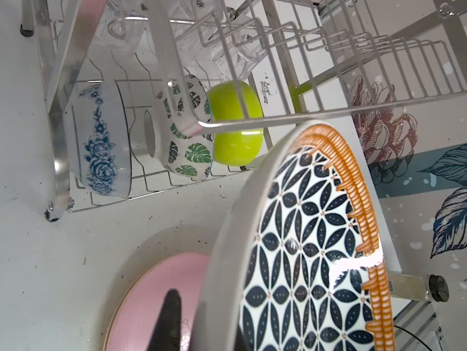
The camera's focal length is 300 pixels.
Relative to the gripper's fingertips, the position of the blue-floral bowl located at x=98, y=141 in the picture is higher.
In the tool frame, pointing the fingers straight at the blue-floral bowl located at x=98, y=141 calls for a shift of 8 cm left and 3 cm down.
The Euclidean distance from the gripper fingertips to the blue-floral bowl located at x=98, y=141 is 19 cm.
